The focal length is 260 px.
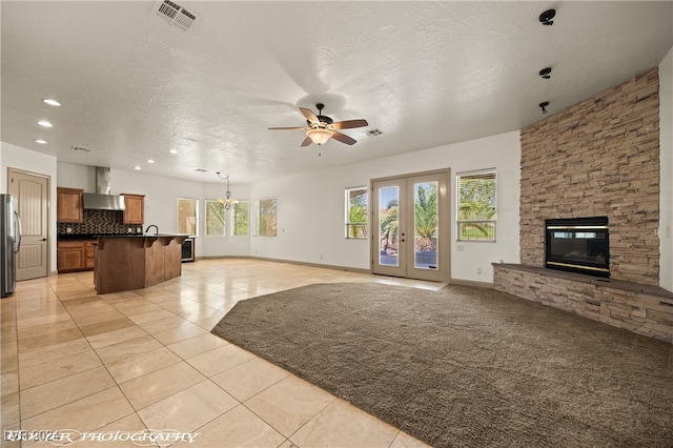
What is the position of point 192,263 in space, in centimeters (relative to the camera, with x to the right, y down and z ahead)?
(-509, 140, 915)

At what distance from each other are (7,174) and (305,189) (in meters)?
6.77

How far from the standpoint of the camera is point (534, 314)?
11.8 ft

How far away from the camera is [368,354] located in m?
2.45

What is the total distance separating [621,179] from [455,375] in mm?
3649

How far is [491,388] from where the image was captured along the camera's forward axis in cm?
192

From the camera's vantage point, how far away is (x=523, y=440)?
1445mm

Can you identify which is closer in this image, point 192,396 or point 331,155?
point 192,396

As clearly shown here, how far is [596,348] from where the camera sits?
2.59 m

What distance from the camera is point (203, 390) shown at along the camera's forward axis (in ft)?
6.31

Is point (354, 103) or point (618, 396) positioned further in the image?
point (354, 103)

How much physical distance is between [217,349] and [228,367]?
1.37ft

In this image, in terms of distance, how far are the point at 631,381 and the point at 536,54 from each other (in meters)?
3.15

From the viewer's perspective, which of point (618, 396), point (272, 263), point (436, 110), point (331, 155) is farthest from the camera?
point (272, 263)

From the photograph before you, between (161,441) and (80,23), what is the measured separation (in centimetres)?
344

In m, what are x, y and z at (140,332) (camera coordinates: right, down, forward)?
(-2.27, 1.26, 2.99)

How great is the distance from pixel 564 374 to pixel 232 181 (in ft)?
33.7

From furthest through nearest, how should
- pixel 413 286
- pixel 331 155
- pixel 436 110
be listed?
pixel 331 155 > pixel 413 286 > pixel 436 110

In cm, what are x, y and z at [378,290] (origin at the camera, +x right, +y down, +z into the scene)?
(81, 131, 506)

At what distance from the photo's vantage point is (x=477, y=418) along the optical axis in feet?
5.31

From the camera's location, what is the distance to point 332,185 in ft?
26.0

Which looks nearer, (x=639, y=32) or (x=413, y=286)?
(x=639, y=32)

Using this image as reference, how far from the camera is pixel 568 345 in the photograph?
2660mm
